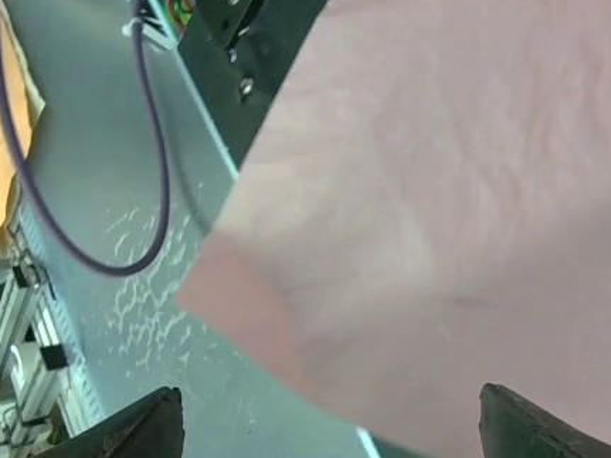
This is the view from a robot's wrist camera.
Prompt: If you want to line up with the paper near (581, 197), is it a left or a right move?
Response: right

Prompt: how far is the paper near (581, 197) in front of gripper along the direction its pointing
Response: 0.102 m

